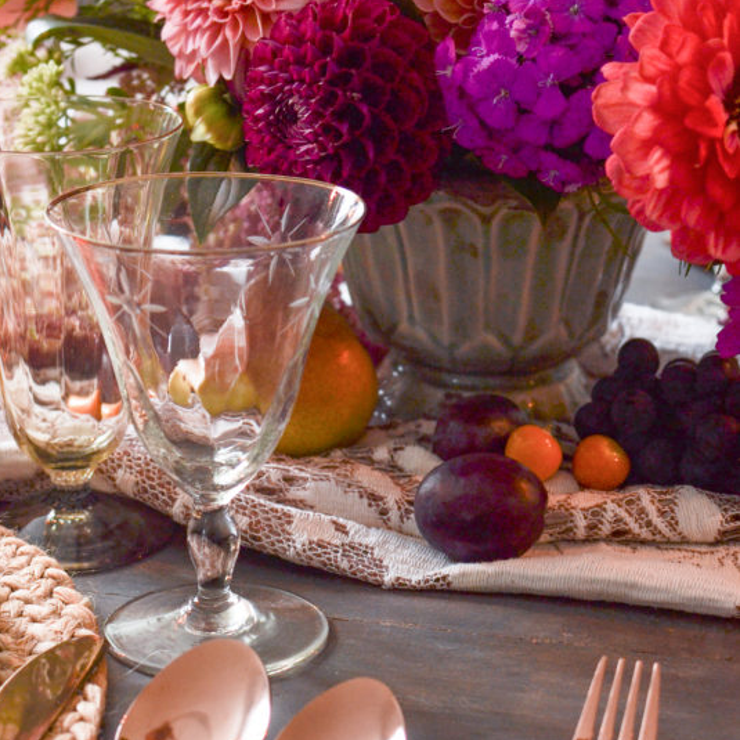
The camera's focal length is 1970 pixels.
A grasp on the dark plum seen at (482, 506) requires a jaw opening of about 4.4 cm.
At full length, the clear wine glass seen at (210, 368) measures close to 14.4 cm.
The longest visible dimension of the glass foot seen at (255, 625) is 7.2 cm.
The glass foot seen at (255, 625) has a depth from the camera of 63.5 cm.
